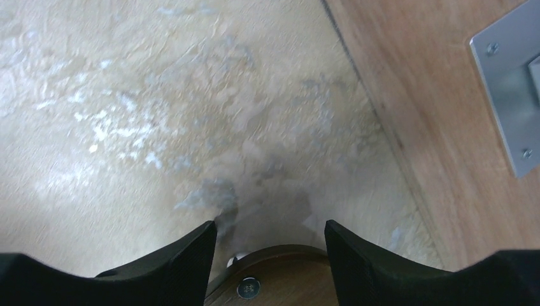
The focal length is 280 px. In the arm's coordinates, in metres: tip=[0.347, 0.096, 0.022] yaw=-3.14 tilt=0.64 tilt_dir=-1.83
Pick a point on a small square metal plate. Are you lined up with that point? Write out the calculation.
Small square metal plate: pixel (505, 46)
Where the gripper would land if lowered vertically: (265, 215)
Gap right in the image ≈ 0.144 m
Gap up in the image ≈ 0.100 m
Image right, in the arm's axes = (cos(yaw), sin(yaw)) = (cos(-3.14), sin(-3.14)) = (-1.000, -0.002)
Image up, in the arm's axes = (-sin(yaw), cos(yaw)) = (0.002, -1.000)
Move = gap right × image right + gap up × image up = 0.144 × (-1.000, -0.002) + 0.100 × (0.002, -1.000) = (-0.144, -0.100) m
Target = tip + move = (0.347, 0.096) + (-0.144, -0.100) = (0.203, -0.004) m
Distance to move = √((-0.144)² + (-0.100)²) = 0.175 m
Lined up (within 0.02 m)? 0.175 ≥ 0.02, so no
